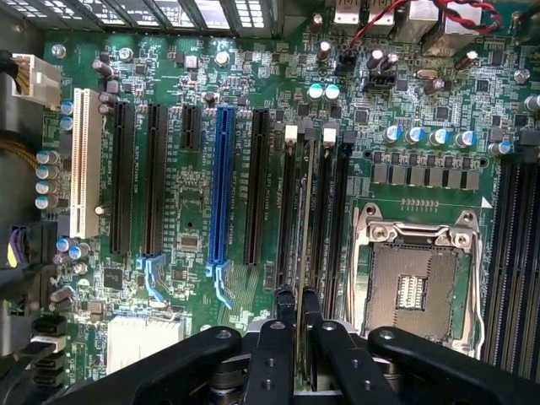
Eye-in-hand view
The camera sees the spot at pixel 20,390 at a depth of 196 mm.
The range from the camera to the spot at pixel 381,70 is 188 mm.
The range from the camera to the spot at pixel 123,56 is 195 mm.
Straight-line distance, the green board near 186,211 to the spot at pixel 44,25: 138 mm.
The green board near 186,211 lies at roughly 202 mm from the camera.
The z-distance from the camera to the spot at pixel 44,25 is 195 mm.
The spot at pixel 368,276 has a depth from the camera of 196 mm.
The estimated depth of the spot at pixel 24,335 from the camera is 206 mm.
